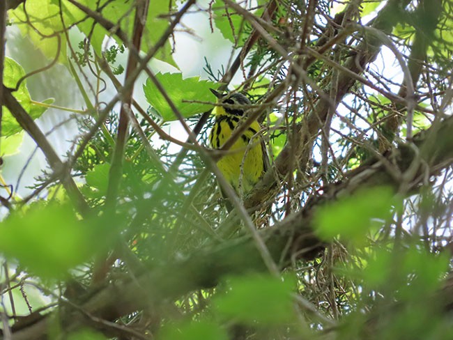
- What distance is the green leaf at pixel x=354, y=214 from the camera at, in inches? Reply in plain English.
- Along the camera's viewing axis, the green leaf at pixel x=354, y=214 is 20.2 in out.
